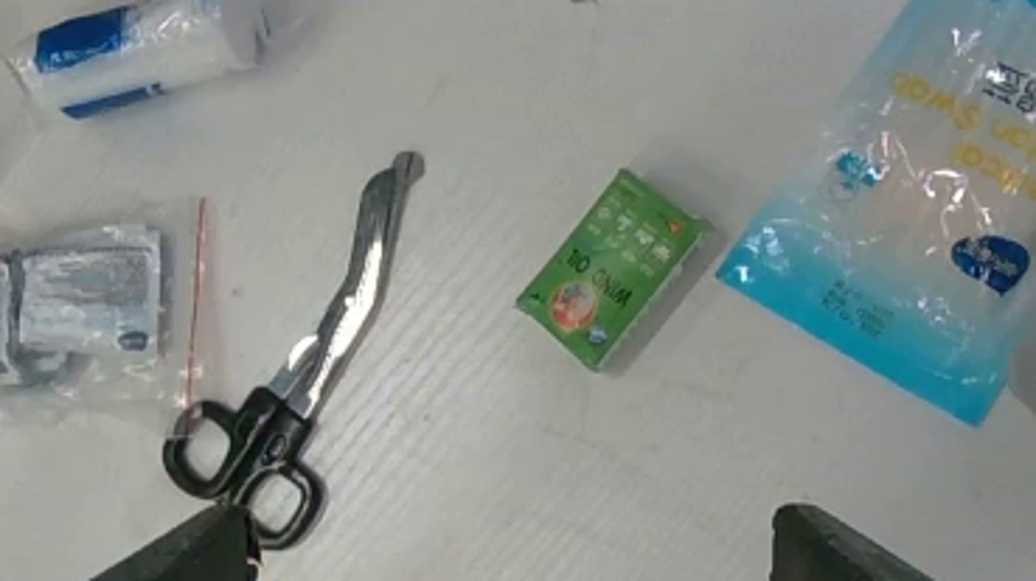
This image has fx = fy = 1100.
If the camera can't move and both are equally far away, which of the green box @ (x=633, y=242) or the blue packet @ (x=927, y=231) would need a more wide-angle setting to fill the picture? the blue packet
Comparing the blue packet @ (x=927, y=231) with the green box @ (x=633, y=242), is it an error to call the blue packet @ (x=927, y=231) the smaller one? yes
